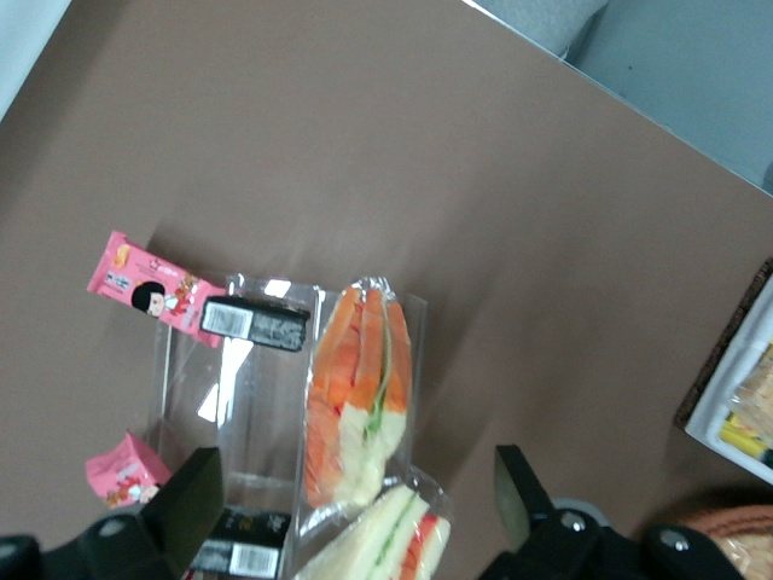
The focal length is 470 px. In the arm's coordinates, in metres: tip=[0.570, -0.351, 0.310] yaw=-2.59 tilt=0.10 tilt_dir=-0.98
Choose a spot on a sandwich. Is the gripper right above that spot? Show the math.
Sandwich: pixel (364, 400)
Spot straight below the gripper: (372, 402)
Gap right in the image ≈ -0.004 m
Gap up in the image ≈ 0.000 m
Image right, in the arm's axes = (cos(yaw), sin(yaw)) = (cos(-2.59), sin(-2.59)) = (-0.852, -0.524)
Image up, in the arm's axes = (-sin(yaw), cos(yaw)) = (0.524, -0.852)
Move = gap right × image right + gap up × image up = -0.004 × (-0.852, -0.524) + 0.000 × (0.524, -0.852) = (0.003, 0.002) m
Goal = tip + move = (0.570, -0.351) + (0.003, 0.002) = (0.573, -0.349) m
Length of the move = √(0.003² + 0.002²) = 0.004 m
Lined up (within 0.02 m)? 0.004 < 0.02, so yes
